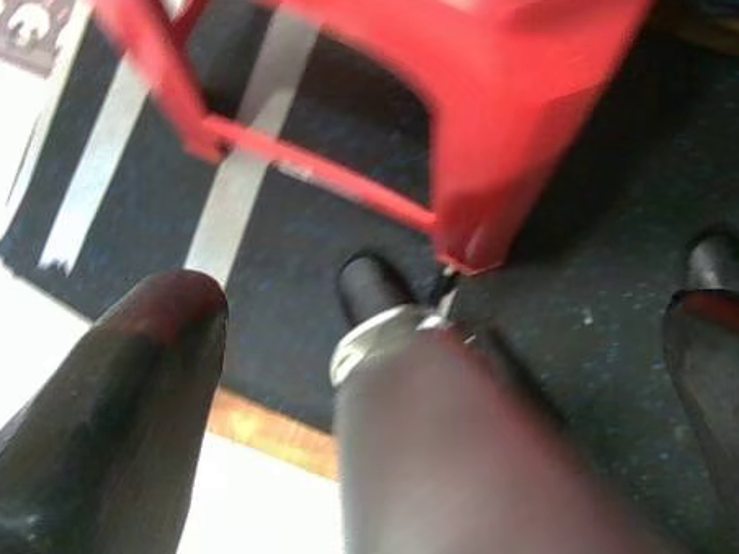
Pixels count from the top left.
Okay, the point at (322, 319) versus the point at (697, 357): which one's closer to the camera?
The point at (697, 357).
Find which of the point at (502, 64) and the point at (337, 267) lies farther from the camera.
The point at (337, 267).
Camera-to-point at (620, 241) range in inches?
That's 24.2 in.
Estimate how far from the lens the point at (201, 164) is. Measure in inches.
Close to 25.2 in.
